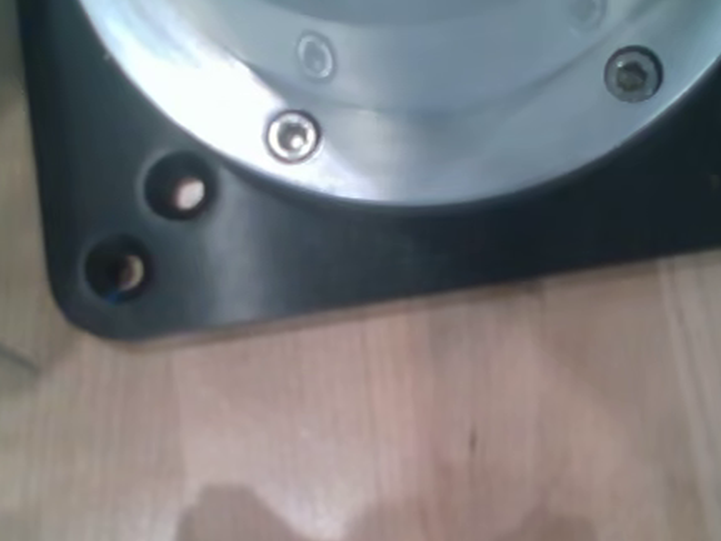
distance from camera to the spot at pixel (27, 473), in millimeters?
178 mm.
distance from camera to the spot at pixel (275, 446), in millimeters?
172 mm.
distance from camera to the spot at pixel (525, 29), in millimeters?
109 mm.
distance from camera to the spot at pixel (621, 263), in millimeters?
163 mm.
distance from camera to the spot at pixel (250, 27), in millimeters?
119 mm.
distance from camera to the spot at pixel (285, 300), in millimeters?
171 mm.
